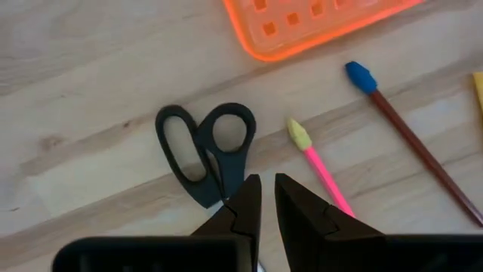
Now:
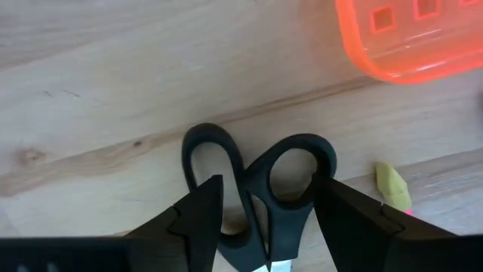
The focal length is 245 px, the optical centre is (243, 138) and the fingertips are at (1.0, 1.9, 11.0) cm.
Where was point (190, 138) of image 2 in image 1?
[160, 115]
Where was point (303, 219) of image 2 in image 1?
[243, 161]
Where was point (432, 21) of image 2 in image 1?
[296, 28]
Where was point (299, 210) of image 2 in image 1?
[236, 153]
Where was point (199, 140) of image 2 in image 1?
[166, 115]
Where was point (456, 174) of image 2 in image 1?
[339, 122]
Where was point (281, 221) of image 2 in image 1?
[225, 162]
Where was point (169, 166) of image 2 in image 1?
[150, 138]
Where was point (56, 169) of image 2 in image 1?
[70, 150]
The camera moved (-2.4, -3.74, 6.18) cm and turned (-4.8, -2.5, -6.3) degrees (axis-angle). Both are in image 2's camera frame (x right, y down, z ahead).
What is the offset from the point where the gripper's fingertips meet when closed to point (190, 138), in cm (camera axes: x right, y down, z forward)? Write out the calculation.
Match in image 1: (160, 115)
Lens distortion: small
With the camera's turn undone = (160, 115) rotated by (4.8, 2.5, 6.3) degrees = (175, 86)
Parallax in y = 86 - 138 = -52 px
Pixels from centre = 86 - 138 = -52 px
Depth = (focal length · move down - pixels from centre · move ahead) / parallax = (245 · (-3.74) - (-52) · 6.18) / (-52) = (-916.3 - (-321.36)) / (-52) = -594.94 / (-52) = 11.4 cm
Right of the camera = (x - centre x) · depth / focal length = (190 - 243) · 11.4 / 245 = -2.5 cm
Down from the camera = (y - centre y) · depth / focal length = (138 - 138) · 11.4 / 245 = 0.0 cm
Offset = (right, down, depth) - fingertips = (-2.5, 0.0, 11.4) - (1.0, 1.9, 11.0) = (-3.5, -1.9, 0.4) cm
Between the fingers? maybe
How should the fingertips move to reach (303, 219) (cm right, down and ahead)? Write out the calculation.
Match in image 1: (243, 161)
Lens distortion: small
With the camera's turn undone = (243, 161) rotated by (4.8, 2.5, 6.3) degrees = (252, 141)
Parallax in y = 141 - 219 = -78 px
Pixels from centre = 141 - 138 = 3 px
Depth = (focal length · move down - pixels from centre · move ahead) / parallax = (245 · (-3.74) - 3 · 6.18) / (-78) = (-916.3 - 18.54) / (-78) = -934.84 / (-78) = 12.0 cm
Right of the camera = (x - centre x) · depth / focal length = (303 - 243) · 12.0 / 245 = 2.9 cm
Down from the camera = (y - centre y) · depth / focal length = (219 - 138) · 12.0 / 245 = 4.0 cm
Offset = (right, down, depth) - fingertips = (2.9, 4.0, 12.0) - (1.0, 1.9, 11.0) = (1.9, 2.1, 1.0) cm
Between the fingers? no
